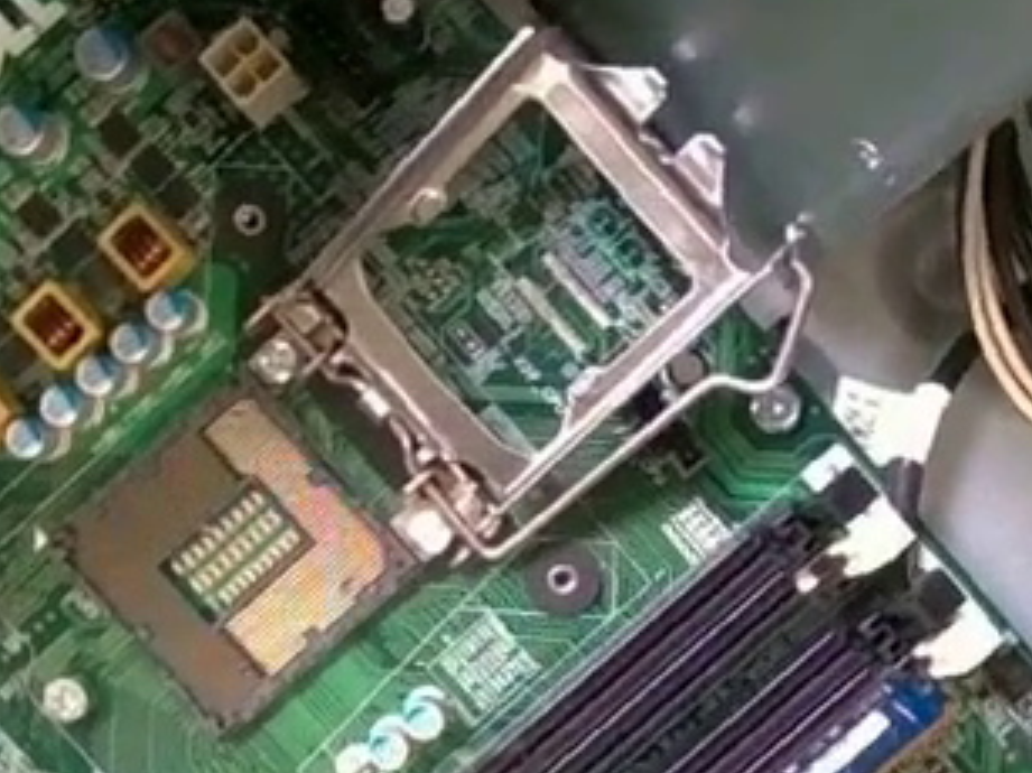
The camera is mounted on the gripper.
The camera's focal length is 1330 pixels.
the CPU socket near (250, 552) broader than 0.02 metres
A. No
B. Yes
B
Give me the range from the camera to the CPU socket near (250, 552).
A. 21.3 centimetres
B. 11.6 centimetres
A
